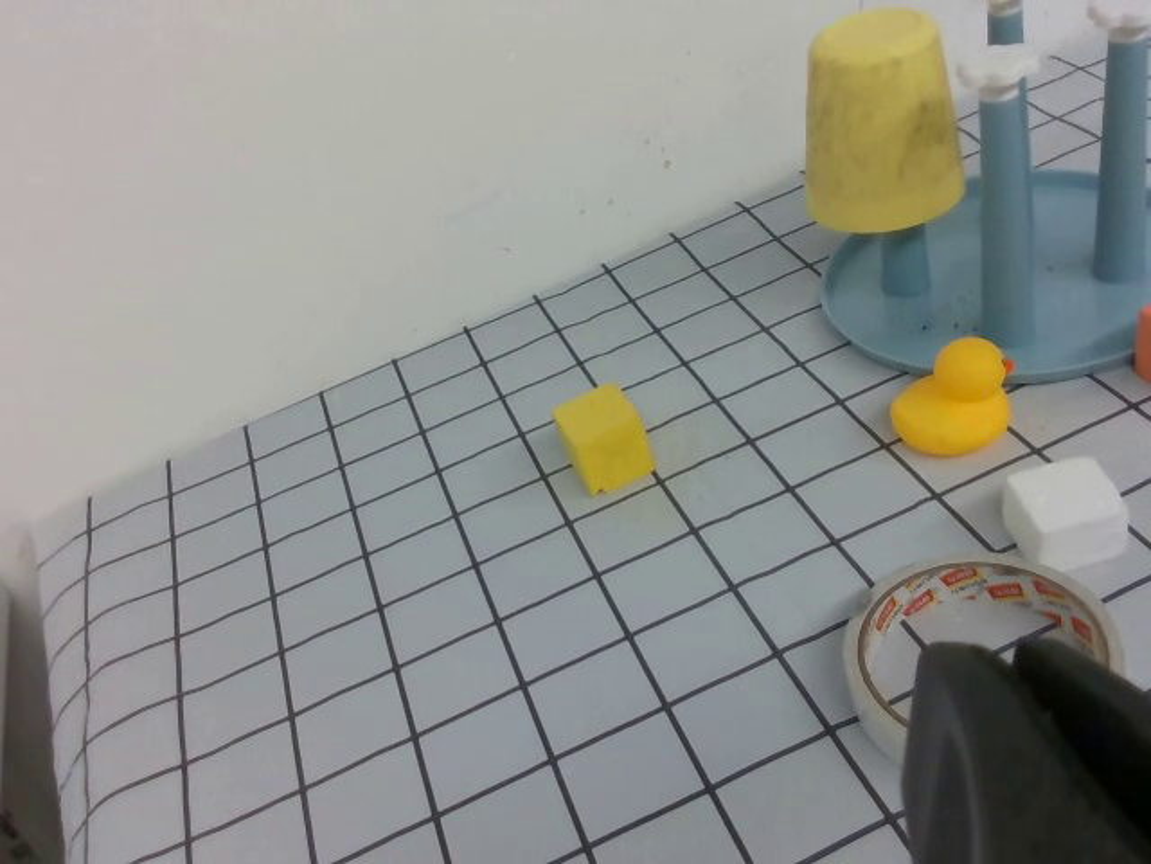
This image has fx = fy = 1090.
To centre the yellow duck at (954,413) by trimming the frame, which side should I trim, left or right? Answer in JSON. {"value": "left"}
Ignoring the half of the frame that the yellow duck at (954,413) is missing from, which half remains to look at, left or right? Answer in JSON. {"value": "right"}
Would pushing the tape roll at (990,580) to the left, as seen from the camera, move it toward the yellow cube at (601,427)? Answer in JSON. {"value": "yes"}
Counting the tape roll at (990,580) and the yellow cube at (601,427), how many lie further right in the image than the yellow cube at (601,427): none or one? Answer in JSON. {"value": "one"}
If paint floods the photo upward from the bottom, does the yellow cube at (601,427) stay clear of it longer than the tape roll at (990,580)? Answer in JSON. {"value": "yes"}
